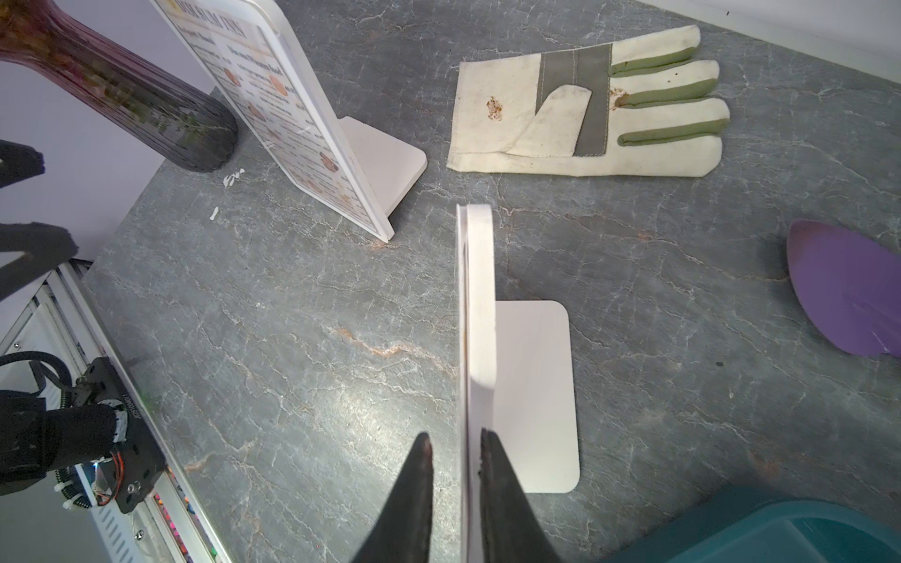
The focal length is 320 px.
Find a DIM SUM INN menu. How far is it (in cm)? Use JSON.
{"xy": [229, 43], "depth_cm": 21.3}
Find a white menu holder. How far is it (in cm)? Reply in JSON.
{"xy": [358, 169], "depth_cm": 26.1}
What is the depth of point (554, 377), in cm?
28.0
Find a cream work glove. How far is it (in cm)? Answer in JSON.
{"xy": [602, 110], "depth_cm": 30.9}
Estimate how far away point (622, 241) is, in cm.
28.8
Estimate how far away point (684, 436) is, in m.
0.248
